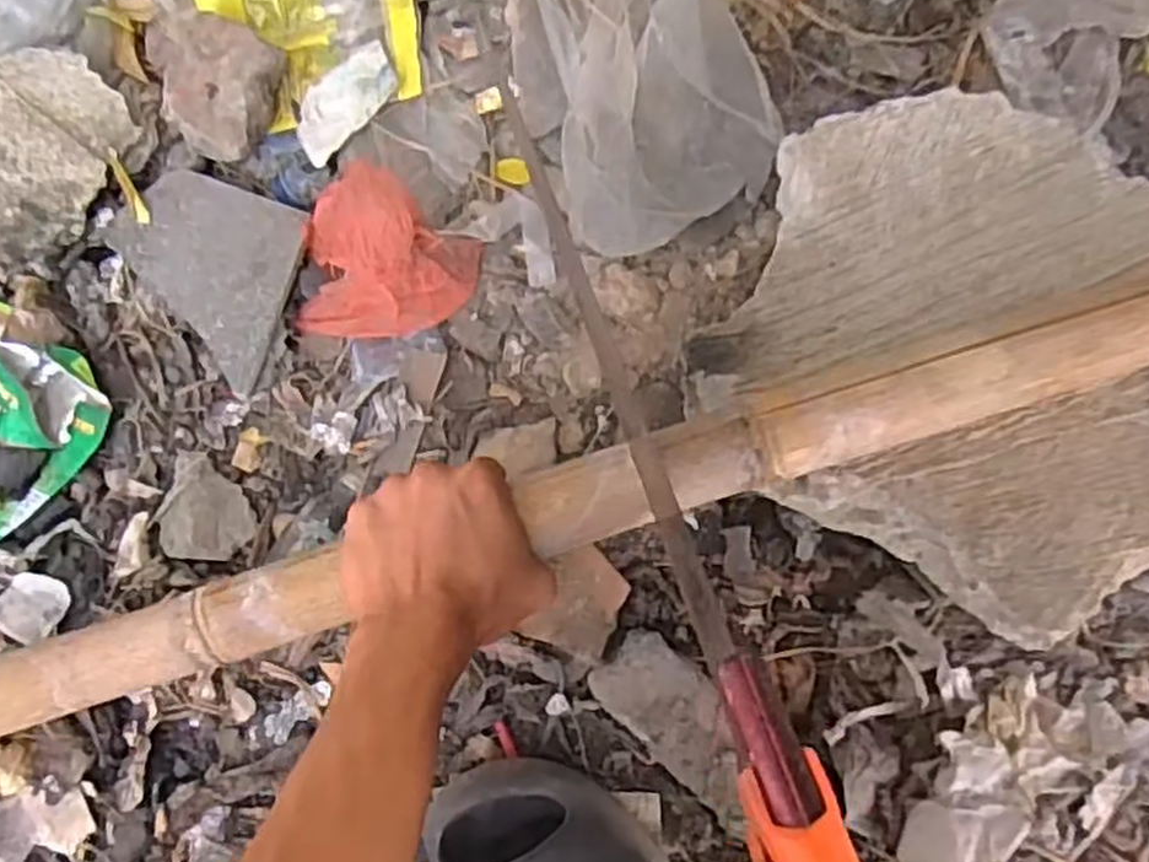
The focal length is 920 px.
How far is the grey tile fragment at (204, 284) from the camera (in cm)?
63.9
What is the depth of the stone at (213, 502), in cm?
63.7
